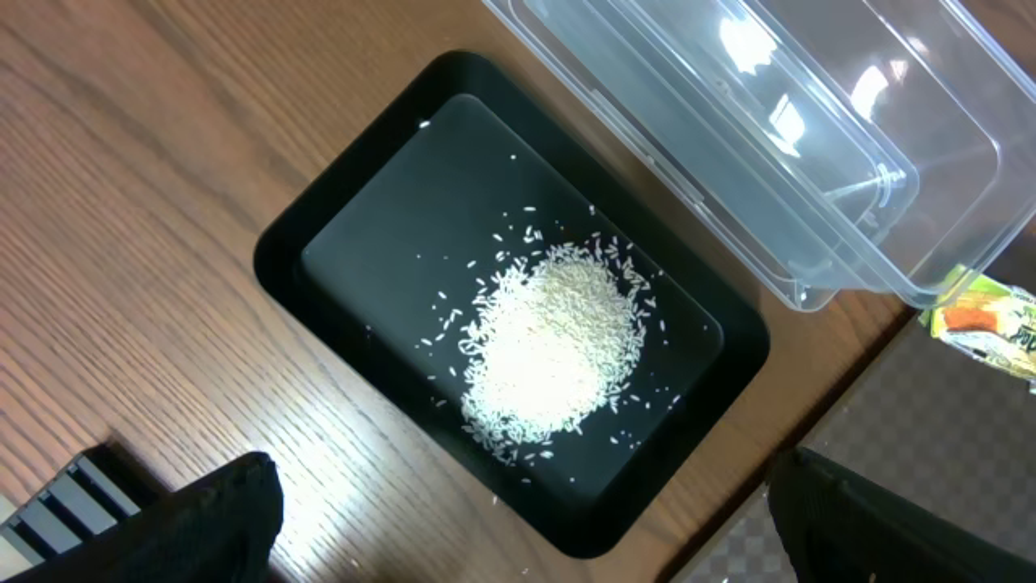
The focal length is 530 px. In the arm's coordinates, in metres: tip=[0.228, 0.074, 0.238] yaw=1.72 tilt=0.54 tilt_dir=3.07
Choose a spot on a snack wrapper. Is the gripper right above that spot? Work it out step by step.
Snack wrapper: pixel (983, 324)
Where the gripper would land: (469, 369)
Error right in the image ≈ 0.352 m
Error up in the image ≈ 0.031 m
Image right, in the arm's axes = (cos(yaw), sin(yaw)) = (cos(1.72), sin(1.72)) = (-0.149, 0.989)
Image up, in the arm's axes = (-sin(yaw), cos(yaw)) = (-0.989, -0.149)
Move = error right · image right + error up · image up = 0.352 · (-0.149, 0.989) + 0.031 · (-0.989, -0.149) = (-0.083, 0.344) m
Goal = tip + move = (0.228, 0.074) + (-0.083, 0.344) = (0.145, 0.418) m
Length of the move = √((-0.083)² + 0.344²) = 0.354 m
Lined up (within 0.02 m)? 0.354 ≥ 0.02, so no
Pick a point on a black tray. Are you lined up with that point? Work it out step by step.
Black tray: pixel (462, 159)
Where the gripper would land: (469, 369)
Error right in the image ≈ -0.008 m
Error up in the image ≈ 0.138 m
Image right, in the arm's axes = (cos(yaw), sin(yaw)) = (cos(1.72), sin(1.72)) = (-0.149, 0.989)
Image up, in the arm's axes = (-sin(yaw), cos(yaw)) = (-0.989, -0.149)
Move = error right · image right + error up · image up = -0.008 · (-0.149, 0.989) + 0.138 · (-0.989, -0.149) = (-0.135, -0.028) m
Goal = tip + move = (0.228, 0.074) + (-0.135, -0.028) = (0.093, 0.046) m
Length of the move = √((-0.135)² + (-0.028)²) = 0.138 m
Lined up (within 0.02 m)? 0.138 ≥ 0.02, so no
